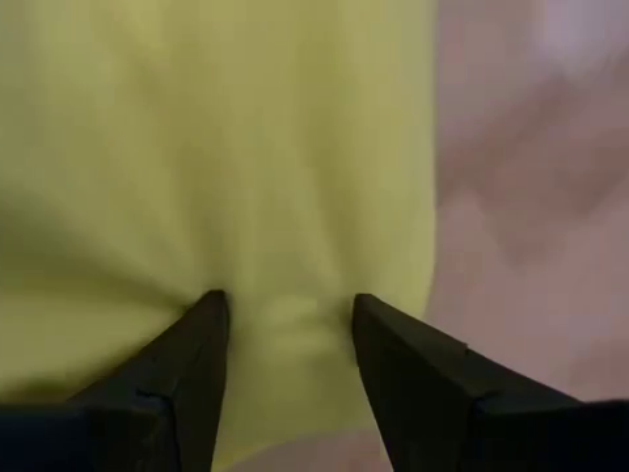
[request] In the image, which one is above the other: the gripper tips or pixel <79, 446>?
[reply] In the image, the gripper tips are above pixel <79, 446>.
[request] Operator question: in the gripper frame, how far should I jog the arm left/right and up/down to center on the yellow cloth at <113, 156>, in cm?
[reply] In the gripper's own frame, pointing the fingers straight at the yellow cloth at <113, 156> calls for a shift of 4.6cm left and 3.9cm up.
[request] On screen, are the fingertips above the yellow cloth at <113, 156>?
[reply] No.
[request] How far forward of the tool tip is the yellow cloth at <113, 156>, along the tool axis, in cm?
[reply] Approx. 1.1cm.
